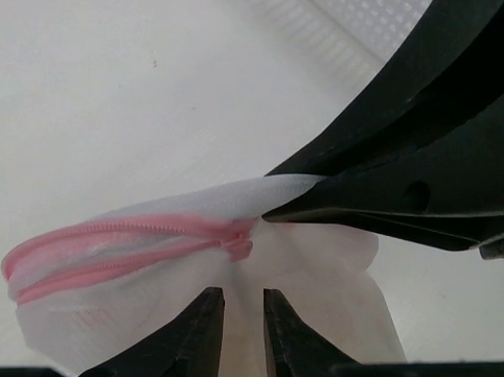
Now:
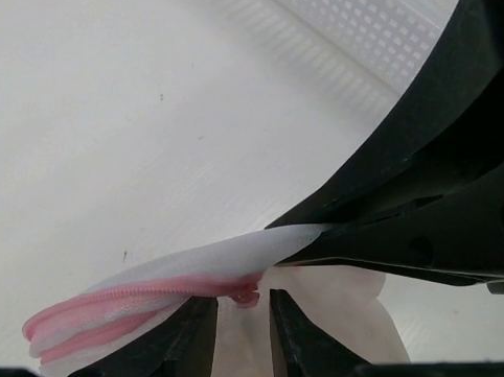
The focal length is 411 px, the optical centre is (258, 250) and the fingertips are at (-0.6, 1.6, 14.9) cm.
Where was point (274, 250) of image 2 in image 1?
[268, 195]
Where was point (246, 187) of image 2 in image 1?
[239, 160]
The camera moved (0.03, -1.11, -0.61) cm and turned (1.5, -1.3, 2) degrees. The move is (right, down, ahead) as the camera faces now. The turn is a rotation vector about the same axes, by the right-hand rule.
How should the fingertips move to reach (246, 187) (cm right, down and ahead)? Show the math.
Same point in image 1: (239, 160)
Lens distortion: small
Corrected for the turn = (239, 160) rotated by (-1.5, 1.3, -2) degrees = (245, 172)
Disparity in y = 172 - 187 = -15 px
Pixels from centre = 172 - 250 = -78 px
Depth = (focal length * move down - pixels from centre * move ahead) / disparity = (411 * (-1.11) - (-78) * (-0.61)) / (-15) = (-456.21 - 47.58) / (-15) = -503.79 / (-15) = 33.6 cm
Right of the camera = (x - centre x) * depth / focal length = (246 - 258) * 33.6 / 411 = -1.0 cm
Down from the camera = (y - centre y) * depth / focal length = (187 - 250) * 33.6 / 411 = -5.2 cm
Offset = (right, down, depth) - fingertips = (-1.0, -5.2, 33.6) - (-0.6, 1.6, 14.9) = (-0.4, -6.8, 18.7) cm
Between the fingers? no
